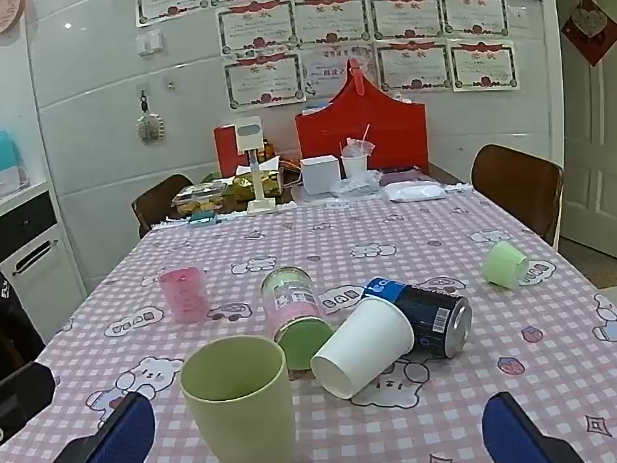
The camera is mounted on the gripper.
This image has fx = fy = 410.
Looking at this photo, what's the depth of the blue can? Give it in mm. No need to be exact. Leave out the unit.
=> 396
which one closer to camera, the green cup near (x=235, y=383) or the white paper cup near (x=376, y=335)?
=> green cup
Compute the real length of the white paper cup near (x=376, y=335). Give it in mm. No need to be exact. Leave out the unit.
=> 106
In this image, is the white paper cup near (x=376, y=335) narrower than 90 millimeters?
=> yes
